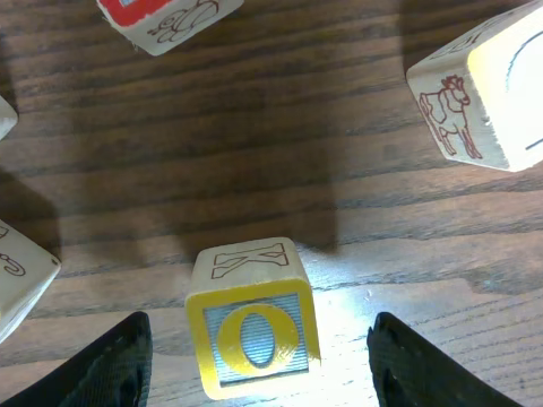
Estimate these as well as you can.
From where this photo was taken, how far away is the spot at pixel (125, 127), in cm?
10.3 cm
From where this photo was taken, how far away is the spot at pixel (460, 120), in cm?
9.2 cm
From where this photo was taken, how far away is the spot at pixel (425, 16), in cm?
10.3 cm
